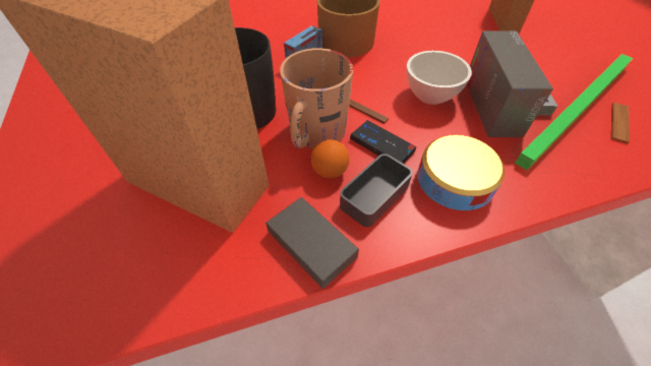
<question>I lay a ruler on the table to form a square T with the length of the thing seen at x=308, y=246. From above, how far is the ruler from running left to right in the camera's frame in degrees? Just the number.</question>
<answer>43</answer>
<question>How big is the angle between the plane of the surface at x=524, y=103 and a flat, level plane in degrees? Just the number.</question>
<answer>90</answer>
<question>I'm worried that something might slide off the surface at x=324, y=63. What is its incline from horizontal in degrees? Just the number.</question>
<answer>88</answer>
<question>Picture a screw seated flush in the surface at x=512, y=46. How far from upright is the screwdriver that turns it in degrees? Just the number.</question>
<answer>0</answer>
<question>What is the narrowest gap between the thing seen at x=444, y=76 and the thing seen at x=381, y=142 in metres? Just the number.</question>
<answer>0.071</answer>
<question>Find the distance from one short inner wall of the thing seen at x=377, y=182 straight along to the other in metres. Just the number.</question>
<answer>0.074</answer>
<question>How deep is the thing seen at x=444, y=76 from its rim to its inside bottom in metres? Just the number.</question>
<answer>0.039</answer>
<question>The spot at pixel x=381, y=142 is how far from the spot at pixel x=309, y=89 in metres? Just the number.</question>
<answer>0.116</answer>
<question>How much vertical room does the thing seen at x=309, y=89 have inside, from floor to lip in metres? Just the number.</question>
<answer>0.086</answer>
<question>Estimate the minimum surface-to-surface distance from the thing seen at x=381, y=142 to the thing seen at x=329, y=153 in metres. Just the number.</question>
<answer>0.036</answer>
